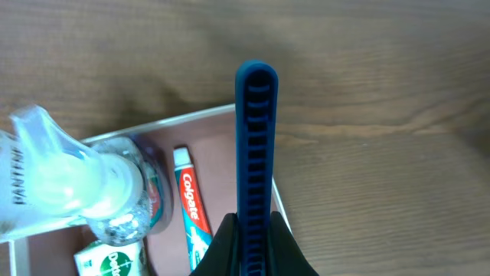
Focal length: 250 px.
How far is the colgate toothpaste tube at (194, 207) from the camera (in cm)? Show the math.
Physical size: about 2.1 cm
Edge pixels: (182, 210), (203, 206)
Apparent size = sqrt((203 - 182)^2 + (210 - 206)^2) = 21 px
Distance from the camera = focal length * physical size / apparent size = 250 * 2.1 / 21 = 25.0 cm
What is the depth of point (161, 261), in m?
0.257
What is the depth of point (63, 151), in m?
0.119
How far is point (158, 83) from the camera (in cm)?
31.3
